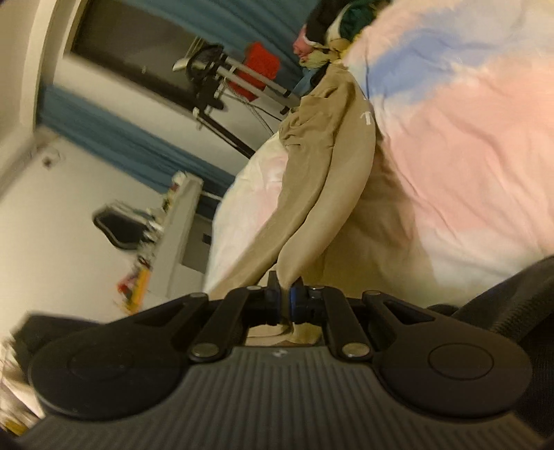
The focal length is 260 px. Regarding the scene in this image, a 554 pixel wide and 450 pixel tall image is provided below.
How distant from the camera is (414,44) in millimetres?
373

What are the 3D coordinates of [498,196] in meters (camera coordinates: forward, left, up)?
(0.189, -0.217, 0.019)

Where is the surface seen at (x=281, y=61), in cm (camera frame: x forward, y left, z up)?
(139.2, -0.1, 95.2)

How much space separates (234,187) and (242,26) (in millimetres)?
1116

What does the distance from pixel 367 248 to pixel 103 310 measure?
163.3 centimetres

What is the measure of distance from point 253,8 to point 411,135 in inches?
56.93

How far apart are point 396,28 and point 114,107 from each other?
80.86 inches

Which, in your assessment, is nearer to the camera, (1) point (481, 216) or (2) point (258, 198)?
(1) point (481, 216)

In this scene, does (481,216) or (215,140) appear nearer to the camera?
(481,216)

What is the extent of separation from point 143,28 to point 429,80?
196.5cm

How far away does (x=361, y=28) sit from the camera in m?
0.913

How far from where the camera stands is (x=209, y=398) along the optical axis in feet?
0.137

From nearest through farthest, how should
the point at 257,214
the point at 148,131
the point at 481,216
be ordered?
the point at 481,216, the point at 257,214, the point at 148,131

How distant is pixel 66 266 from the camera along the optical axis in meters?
1.218

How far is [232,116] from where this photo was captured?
1788 mm

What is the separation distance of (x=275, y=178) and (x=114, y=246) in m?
1.518

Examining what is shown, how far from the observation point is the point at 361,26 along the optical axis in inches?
35.63

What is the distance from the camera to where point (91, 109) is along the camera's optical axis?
5.017 ft

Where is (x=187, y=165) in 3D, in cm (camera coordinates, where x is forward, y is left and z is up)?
(195.9, 76.3, 40.7)

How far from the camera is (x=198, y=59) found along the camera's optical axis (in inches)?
41.41

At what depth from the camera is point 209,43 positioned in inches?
49.31

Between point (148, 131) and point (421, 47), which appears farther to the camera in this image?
point (148, 131)

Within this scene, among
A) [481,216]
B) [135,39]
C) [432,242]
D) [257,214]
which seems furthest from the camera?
[135,39]
